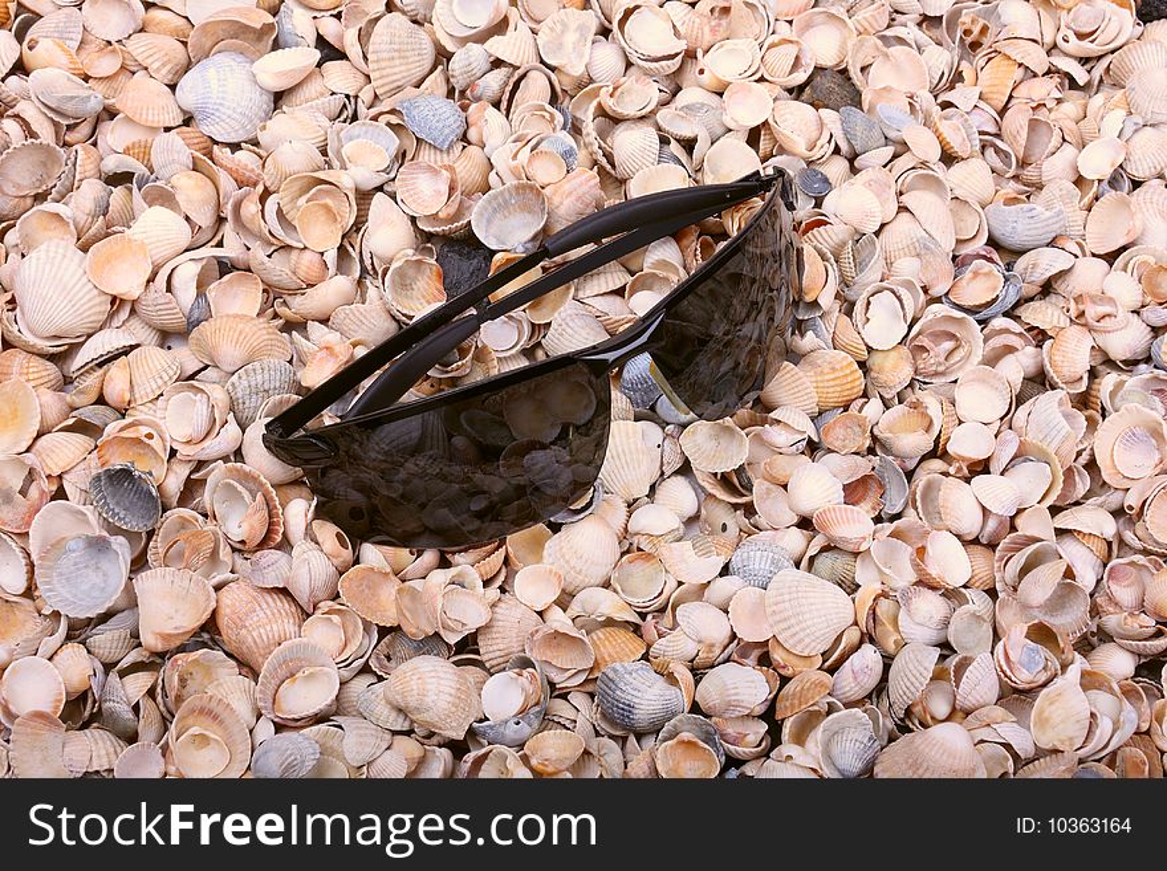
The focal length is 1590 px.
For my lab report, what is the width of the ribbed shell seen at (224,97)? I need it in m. 0.024m
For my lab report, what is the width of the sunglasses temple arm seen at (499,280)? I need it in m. 0.009m
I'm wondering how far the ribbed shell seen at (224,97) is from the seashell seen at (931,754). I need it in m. Approximately 0.247m.
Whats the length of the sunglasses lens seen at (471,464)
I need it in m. Roughly 0.071m at its longest.
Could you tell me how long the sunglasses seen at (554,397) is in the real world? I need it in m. 0.130m, roughly.
